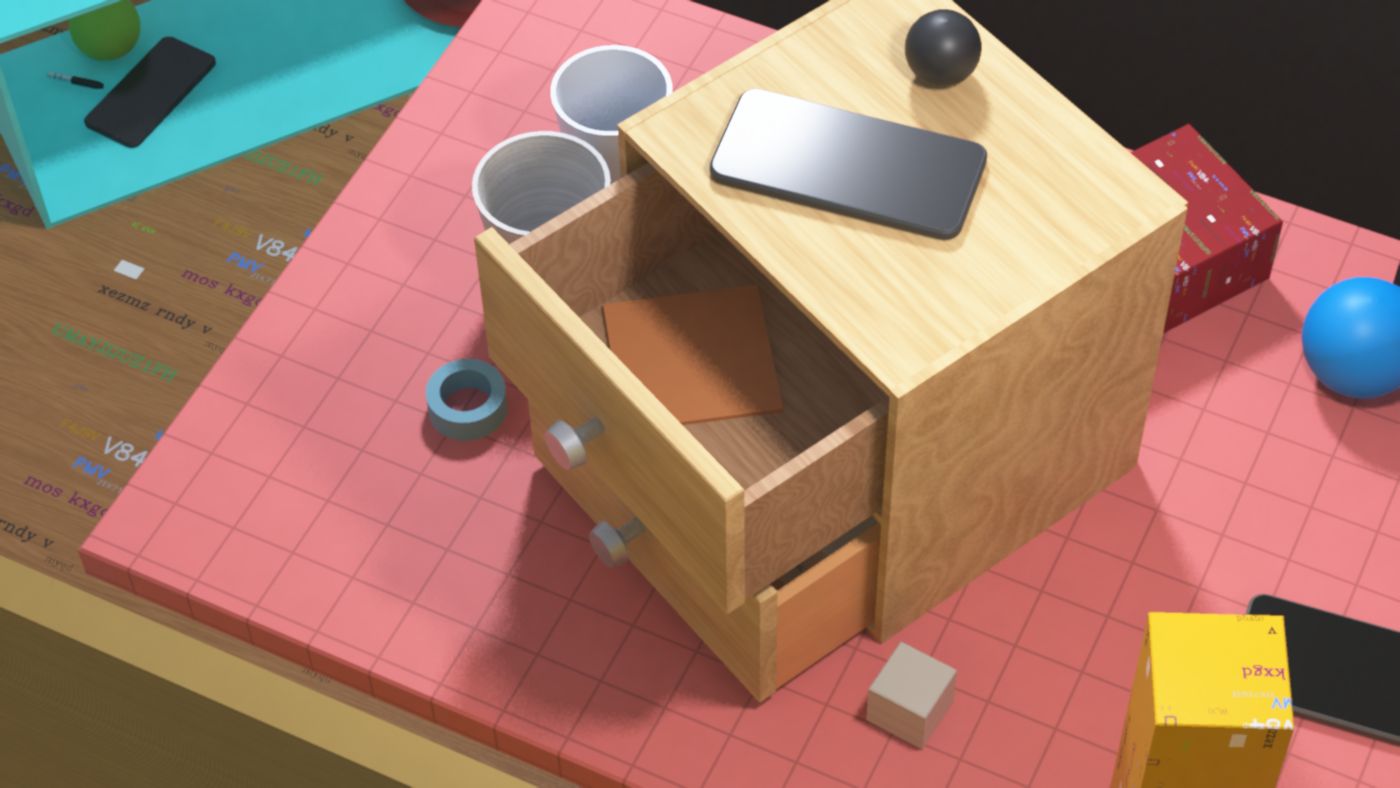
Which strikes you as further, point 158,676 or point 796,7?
point 796,7

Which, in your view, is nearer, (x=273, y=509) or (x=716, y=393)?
(x=716, y=393)

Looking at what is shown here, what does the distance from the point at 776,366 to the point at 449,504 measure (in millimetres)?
235

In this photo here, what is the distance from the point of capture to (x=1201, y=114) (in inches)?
81.99

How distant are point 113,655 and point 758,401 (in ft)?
1.82

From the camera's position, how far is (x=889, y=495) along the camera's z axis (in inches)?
57.73

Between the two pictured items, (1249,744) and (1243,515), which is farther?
(1243,515)

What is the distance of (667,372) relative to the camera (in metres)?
1.55

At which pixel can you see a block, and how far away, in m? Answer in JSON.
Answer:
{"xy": [911, 695], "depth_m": 1.526}

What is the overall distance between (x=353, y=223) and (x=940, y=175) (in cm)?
47.5

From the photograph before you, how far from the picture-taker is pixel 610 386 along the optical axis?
141.9 cm

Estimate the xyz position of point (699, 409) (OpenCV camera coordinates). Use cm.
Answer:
(0.0, 0.9, 153.0)

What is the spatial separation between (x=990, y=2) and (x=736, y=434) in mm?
687

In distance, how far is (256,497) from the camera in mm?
1657

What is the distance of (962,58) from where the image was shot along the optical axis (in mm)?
1492

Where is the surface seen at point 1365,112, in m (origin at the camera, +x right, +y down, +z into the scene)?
(0.489, -0.207, 2.004)

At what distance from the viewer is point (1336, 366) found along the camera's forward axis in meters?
1.65

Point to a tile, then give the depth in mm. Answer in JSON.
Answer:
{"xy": [699, 352], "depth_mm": 1554}

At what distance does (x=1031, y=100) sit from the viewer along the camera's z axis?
151.4cm
